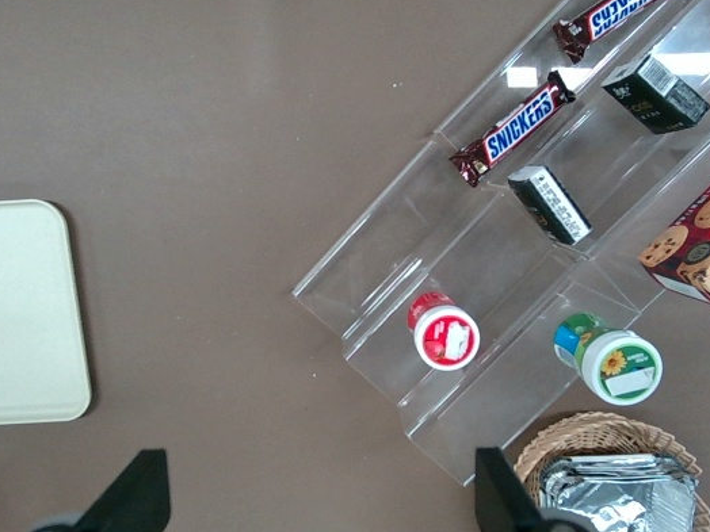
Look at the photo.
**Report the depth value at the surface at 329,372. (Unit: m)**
Approximately 0.626 m.

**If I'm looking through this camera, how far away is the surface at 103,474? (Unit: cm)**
About 65.9 cm from the camera.

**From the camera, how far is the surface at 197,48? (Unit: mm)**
I'd say 573 mm.

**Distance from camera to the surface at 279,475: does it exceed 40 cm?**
Yes.

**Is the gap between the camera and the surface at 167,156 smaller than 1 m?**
Yes.

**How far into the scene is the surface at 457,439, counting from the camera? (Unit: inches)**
The camera is 21.8 in from the surface at 457,439.

